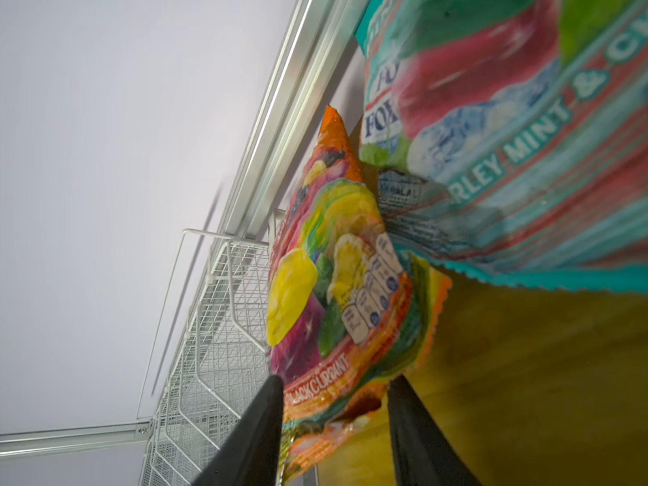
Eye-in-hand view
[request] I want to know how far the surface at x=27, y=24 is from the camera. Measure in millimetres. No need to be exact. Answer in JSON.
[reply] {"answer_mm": 150}
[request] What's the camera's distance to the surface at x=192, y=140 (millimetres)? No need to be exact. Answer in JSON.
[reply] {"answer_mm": 210}
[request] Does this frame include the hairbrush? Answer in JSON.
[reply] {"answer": false}
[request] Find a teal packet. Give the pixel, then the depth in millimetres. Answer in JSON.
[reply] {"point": [531, 126], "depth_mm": 58}
